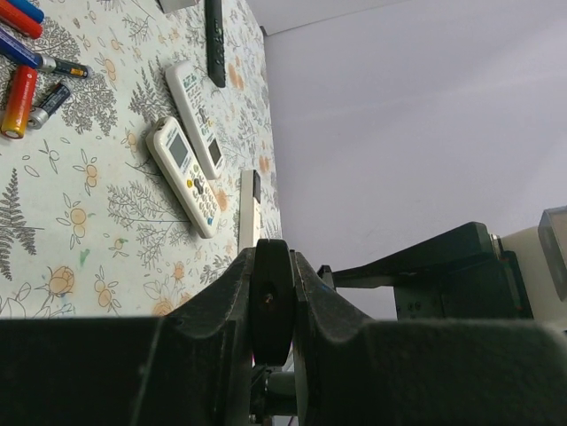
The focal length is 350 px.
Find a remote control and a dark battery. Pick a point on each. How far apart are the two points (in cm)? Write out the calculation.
Remote control: pixel (168, 144), depth ≈ 31.5 cm
Dark battery: pixel (40, 113), depth ≈ 20.3 cm
Difference across the image ≈ 4.2 cm
Depth difference = 31.5 − 20.3 = 11.2 cm
Total distance = √(difference across the image² + depth difference²) = √(4.2² + 11.2²) = 12.0 cm
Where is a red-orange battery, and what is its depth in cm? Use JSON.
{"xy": [19, 106], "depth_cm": 19.0}
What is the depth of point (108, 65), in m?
0.28
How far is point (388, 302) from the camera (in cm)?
76.9
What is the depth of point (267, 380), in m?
0.53
